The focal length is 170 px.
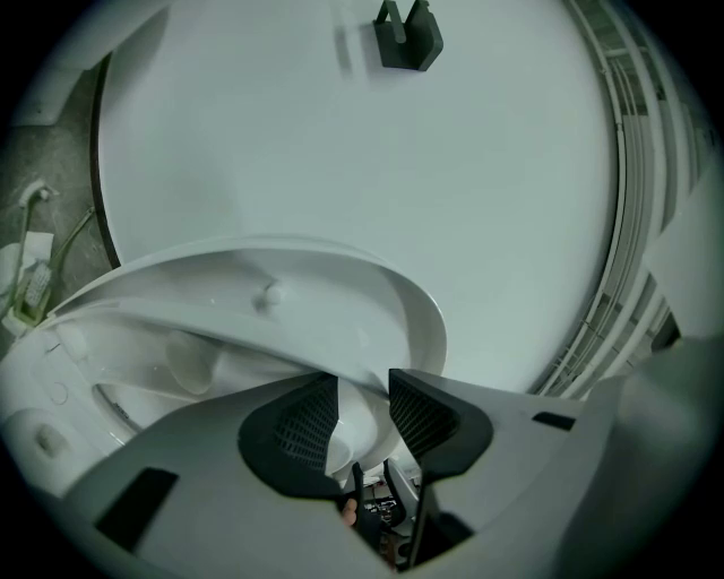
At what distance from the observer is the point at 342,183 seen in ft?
0.54

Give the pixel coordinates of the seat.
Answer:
[283,300]

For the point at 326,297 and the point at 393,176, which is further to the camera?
the point at 393,176

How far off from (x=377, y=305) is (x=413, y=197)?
0.15 m

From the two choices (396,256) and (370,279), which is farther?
(396,256)

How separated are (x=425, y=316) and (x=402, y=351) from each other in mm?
60

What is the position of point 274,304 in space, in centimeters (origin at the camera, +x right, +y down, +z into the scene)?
(-7.8, 1.4, 14.4)

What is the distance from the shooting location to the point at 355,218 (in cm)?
17.9

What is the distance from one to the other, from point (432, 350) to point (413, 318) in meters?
0.05

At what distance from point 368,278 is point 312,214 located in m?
0.09

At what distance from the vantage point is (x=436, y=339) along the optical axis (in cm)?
18.9

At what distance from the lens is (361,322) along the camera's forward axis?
176 millimetres

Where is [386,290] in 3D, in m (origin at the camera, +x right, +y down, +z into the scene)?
(0.026, 0.000, 0.175)

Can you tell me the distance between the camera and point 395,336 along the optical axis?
19.6 centimetres

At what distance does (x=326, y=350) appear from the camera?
0.17 m

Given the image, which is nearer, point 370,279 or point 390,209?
point 370,279

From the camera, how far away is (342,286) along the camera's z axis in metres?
0.16

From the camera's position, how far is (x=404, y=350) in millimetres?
208
